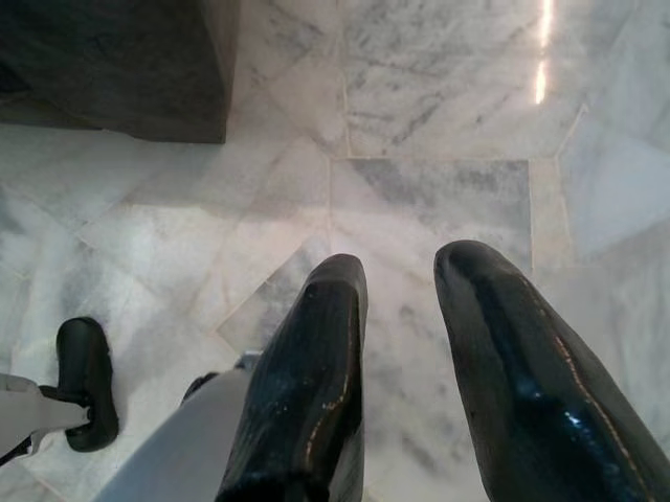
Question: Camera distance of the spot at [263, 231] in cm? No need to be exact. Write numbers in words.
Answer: sixty-five centimetres

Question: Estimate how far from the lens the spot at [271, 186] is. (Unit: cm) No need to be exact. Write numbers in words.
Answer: sixty-six centimetres

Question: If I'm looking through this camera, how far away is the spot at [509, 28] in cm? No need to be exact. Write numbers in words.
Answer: sixty-nine centimetres

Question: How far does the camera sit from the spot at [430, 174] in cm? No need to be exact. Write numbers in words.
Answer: sixty-seven centimetres

